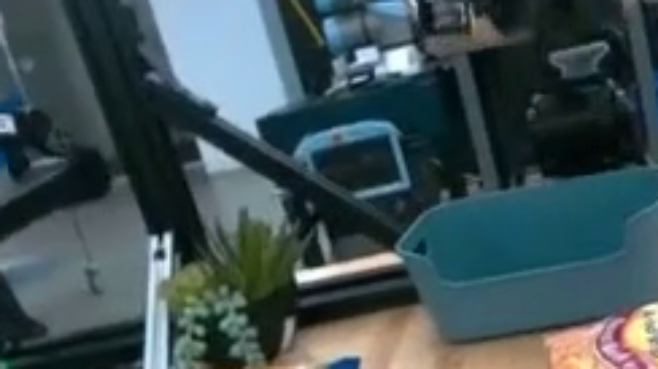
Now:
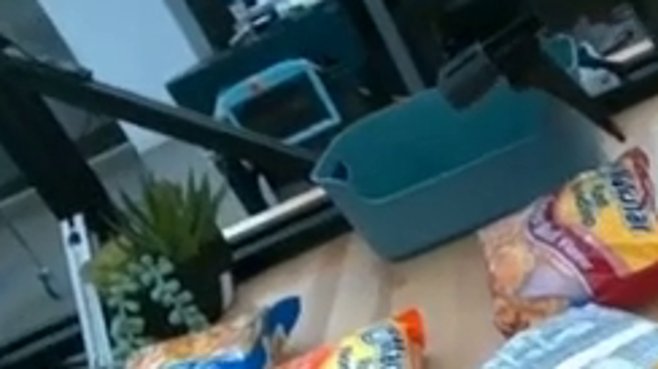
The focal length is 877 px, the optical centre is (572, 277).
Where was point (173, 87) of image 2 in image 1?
[262, 123]
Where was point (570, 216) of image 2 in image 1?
[638, 342]
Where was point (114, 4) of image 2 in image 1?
[224, 34]
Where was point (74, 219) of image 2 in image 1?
[163, 236]
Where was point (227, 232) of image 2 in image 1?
[299, 279]
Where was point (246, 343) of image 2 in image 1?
out of view
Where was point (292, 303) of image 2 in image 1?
[352, 363]
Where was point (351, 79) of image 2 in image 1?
[428, 149]
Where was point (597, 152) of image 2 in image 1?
out of view
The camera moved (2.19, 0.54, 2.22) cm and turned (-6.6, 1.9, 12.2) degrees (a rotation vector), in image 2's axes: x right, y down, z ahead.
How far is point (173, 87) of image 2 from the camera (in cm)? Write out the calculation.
Match in image 1: (262, 123)
Lens distortion: small
With the camera's turn undone = (262, 123) rotated by (6.6, -1.9, -12.2) degrees = (184, 90)
Shift in x = 184 - 173 = 11 px
Pixels from centre = 184 - 572 = -388 px
Depth = (focal length * move right - pixels from centre * move ahead) / shift = (877 * 2.19 - (-388) * 2.22) / 11 = (1920.63 - (-861.36)) / 11 = 2781.99 / 11 = 252.9 cm
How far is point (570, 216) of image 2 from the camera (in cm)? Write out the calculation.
Match in image 1: (638, 342)
Lens distortion: small
With the camera's turn undone = (638, 342) rotated by (6.6, -1.9, -12.2) degrees = (610, 229)
Shift in x = 610 - 570 = 40 px
Pixels from centre = 610 - 572 = 38 px
Depth = (focal length * move right - pixels from centre * move ahead) / shift = (877 * 2.19 - 38 * 2.22) / 40 = (1920.63 - 84.36) / 40 = 1836.27 / 40 = 45.9 cm
